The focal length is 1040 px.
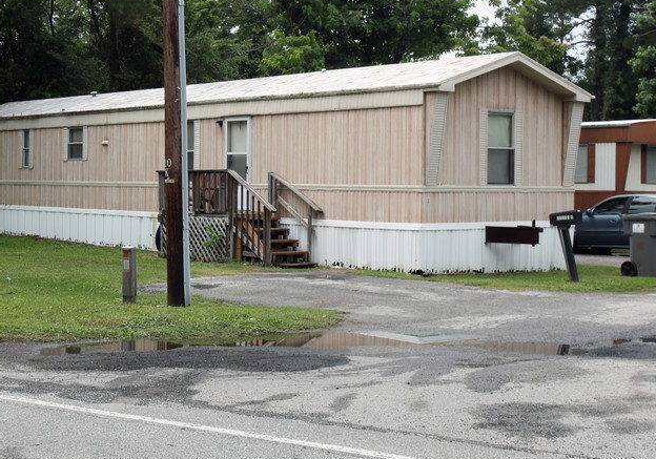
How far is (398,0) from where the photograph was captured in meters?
40.2

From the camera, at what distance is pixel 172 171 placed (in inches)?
544

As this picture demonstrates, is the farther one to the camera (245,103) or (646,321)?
(245,103)

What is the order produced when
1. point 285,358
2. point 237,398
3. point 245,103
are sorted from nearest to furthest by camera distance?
point 237,398
point 285,358
point 245,103

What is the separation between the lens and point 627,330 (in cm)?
1281

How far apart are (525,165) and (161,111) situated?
8.54 meters

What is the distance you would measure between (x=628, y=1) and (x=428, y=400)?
168ft

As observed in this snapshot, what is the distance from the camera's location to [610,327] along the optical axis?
13.1 meters

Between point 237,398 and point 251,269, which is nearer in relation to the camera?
point 237,398

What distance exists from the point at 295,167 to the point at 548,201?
5236mm

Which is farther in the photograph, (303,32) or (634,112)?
(634,112)

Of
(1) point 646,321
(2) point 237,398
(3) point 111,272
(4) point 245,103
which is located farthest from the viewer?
(4) point 245,103

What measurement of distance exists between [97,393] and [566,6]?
5229 centimetres

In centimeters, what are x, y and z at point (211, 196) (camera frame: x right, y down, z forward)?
(-249, -70, 2225)

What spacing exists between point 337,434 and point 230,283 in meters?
10.2

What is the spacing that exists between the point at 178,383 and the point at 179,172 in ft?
16.8

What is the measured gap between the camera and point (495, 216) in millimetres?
20510

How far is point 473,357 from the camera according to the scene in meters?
10.7

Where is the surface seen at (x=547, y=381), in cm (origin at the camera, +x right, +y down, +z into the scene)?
(192, 133, 934)

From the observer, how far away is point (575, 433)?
7414 mm

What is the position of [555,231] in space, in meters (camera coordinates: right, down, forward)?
(4.59, 0.03, 21.34)

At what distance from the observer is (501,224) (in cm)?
2060

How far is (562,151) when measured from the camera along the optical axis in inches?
863
